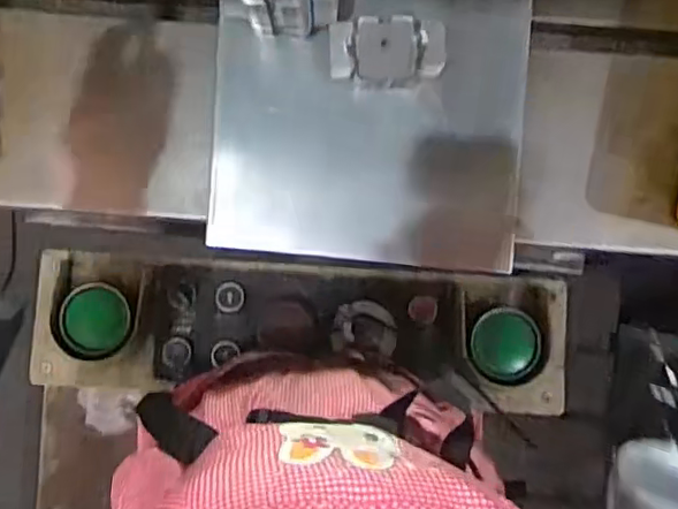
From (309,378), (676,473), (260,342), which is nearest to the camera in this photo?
(676,473)

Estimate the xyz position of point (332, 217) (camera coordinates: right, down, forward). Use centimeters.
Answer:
(-0.6, -3.3, 60.3)

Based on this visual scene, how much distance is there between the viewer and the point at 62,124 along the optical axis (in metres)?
0.587

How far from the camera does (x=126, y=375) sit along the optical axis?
706 millimetres

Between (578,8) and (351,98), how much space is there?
0.679ft

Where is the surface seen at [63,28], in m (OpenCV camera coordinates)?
(-0.231, -0.190, 0.568)

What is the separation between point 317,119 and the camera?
0.597 meters

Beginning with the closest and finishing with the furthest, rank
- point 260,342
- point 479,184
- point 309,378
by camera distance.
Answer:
point 309,378 < point 479,184 < point 260,342

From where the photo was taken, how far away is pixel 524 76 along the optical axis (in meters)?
0.596

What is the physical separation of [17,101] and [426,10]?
35.5 centimetres

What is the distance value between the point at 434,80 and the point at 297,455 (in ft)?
1.188

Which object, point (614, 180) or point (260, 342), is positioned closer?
point (614, 180)

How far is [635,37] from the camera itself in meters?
0.595

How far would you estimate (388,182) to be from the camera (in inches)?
23.54

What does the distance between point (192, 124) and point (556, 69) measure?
1.039 ft

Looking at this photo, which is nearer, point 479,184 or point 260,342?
point 479,184

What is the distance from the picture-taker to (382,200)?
1.964ft

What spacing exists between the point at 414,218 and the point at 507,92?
13.3 cm

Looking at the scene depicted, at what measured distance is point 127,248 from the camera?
2.384 feet

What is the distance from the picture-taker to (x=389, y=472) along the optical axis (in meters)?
0.329

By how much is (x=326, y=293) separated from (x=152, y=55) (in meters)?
0.290

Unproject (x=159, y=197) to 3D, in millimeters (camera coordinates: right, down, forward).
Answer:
(-156, -49, 590)
